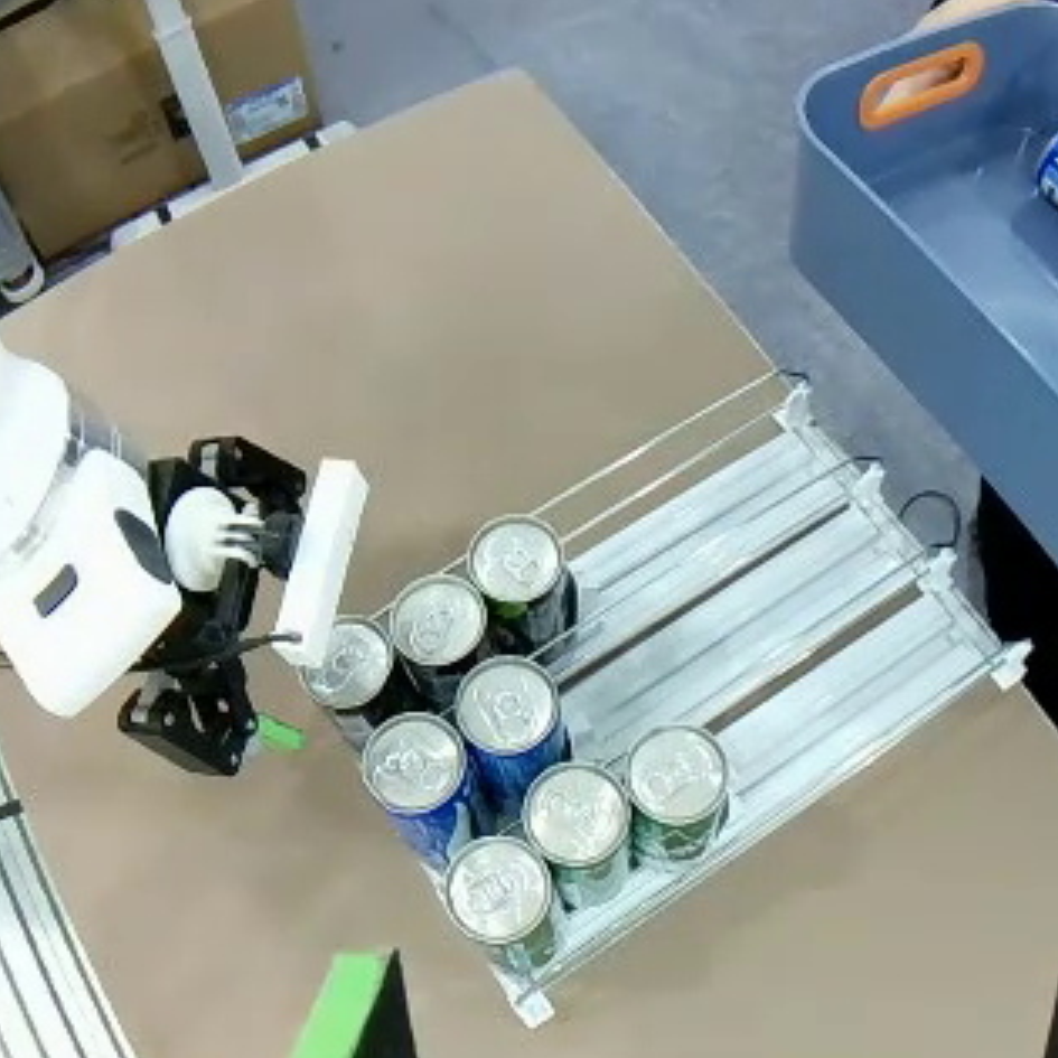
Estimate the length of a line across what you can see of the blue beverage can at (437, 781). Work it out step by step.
Actual size ~ 4.8 cm
Opposite edges: (387, 815), (468, 761)
Size in the image = sqrt((468 - 387)**2 + (815 - 761)**2) = 97 px
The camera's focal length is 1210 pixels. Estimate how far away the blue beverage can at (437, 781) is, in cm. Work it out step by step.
Distance from the camera = focal length * actual size / size in the image = 1210 * 4.8 / 97 = 59.9 cm
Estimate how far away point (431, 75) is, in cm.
208.8
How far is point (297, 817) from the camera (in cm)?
70.7
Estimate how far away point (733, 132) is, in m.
2.07
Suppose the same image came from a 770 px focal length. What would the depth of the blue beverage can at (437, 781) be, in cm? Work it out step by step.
Distance from the camera = focal length * actual size / size in the image = 770 * 4.8 / 97 = 38.1 cm
